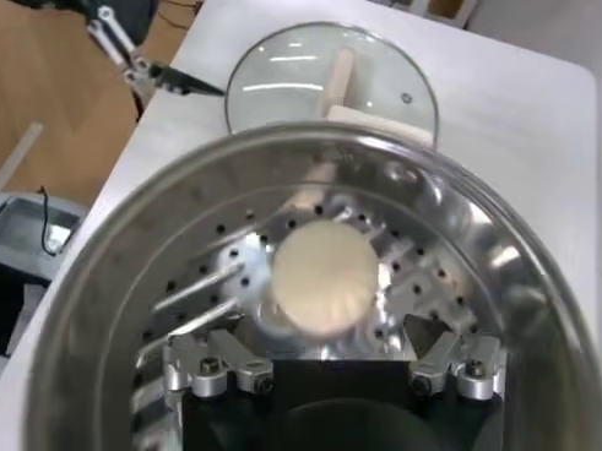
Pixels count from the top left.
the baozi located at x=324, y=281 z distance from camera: 10.2 in
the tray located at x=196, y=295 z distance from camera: 11.5 in
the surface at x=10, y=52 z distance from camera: 55.9 in
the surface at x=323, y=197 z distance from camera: 12.7 in
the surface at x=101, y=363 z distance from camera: 10.1 in
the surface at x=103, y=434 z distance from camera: 9.7 in
